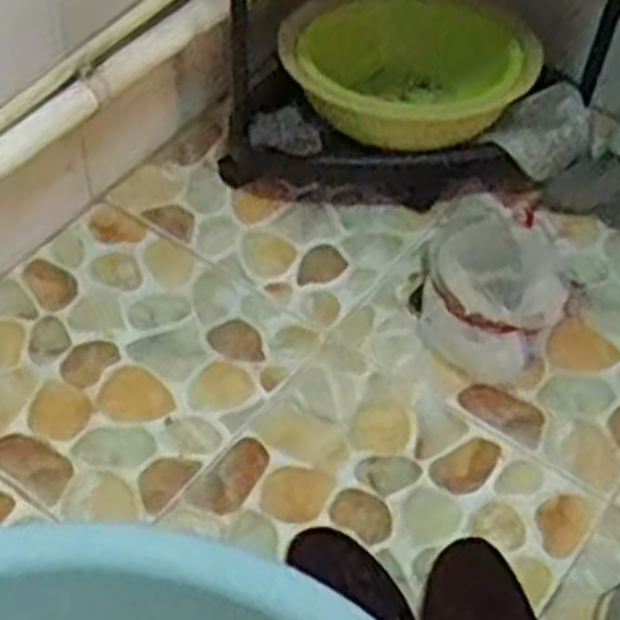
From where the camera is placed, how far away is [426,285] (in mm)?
1002

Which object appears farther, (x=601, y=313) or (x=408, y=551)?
(x=601, y=313)

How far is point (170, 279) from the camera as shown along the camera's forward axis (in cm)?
102.3

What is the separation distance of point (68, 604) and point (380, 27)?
27.45 inches

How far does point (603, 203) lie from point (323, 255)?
282 mm

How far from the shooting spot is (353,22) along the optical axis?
1084 millimetres

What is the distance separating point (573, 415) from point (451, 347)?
0.411 feet

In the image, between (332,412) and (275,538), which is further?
(332,412)

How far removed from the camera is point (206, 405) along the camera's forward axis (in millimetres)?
939

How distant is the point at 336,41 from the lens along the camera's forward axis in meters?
1.109

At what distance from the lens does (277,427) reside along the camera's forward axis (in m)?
0.927

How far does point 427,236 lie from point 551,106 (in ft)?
0.563

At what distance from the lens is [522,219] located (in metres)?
1.020

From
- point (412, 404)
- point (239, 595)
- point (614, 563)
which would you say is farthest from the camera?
point (412, 404)

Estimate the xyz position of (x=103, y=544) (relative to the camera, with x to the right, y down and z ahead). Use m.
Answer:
(-0.104, 0.118, 0.515)

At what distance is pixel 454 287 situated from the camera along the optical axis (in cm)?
96.0

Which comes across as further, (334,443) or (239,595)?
(334,443)

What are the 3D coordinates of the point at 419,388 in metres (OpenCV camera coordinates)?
(0.100, 0.072, 0.948)

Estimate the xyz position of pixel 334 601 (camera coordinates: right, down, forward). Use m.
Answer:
(0.012, 0.142, 0.500)

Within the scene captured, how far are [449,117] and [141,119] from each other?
31.0 cm

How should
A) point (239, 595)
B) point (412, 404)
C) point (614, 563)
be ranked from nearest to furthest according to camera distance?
point (239, 595) → point (614, 563) → point (412, 404)

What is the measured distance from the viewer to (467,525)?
86.3 centimetres

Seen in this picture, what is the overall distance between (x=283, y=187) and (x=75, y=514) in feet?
1.333
